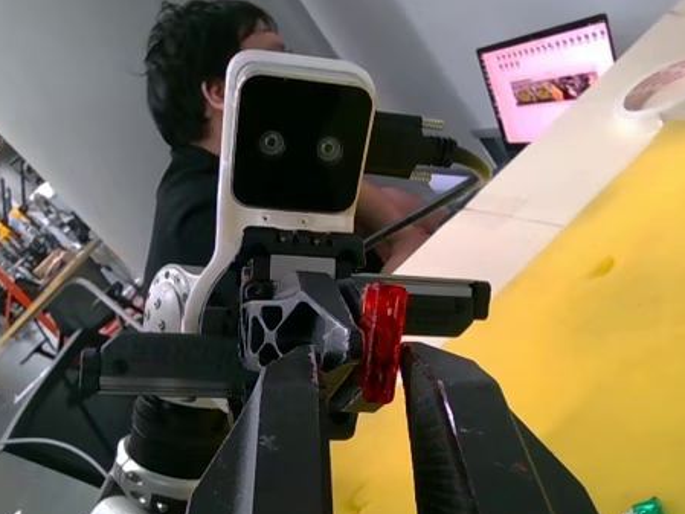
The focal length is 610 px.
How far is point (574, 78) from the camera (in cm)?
109.1
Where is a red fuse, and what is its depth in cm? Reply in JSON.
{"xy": [385, 301], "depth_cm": 9.7}
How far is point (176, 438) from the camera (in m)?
0.31
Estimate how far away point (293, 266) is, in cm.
17.7
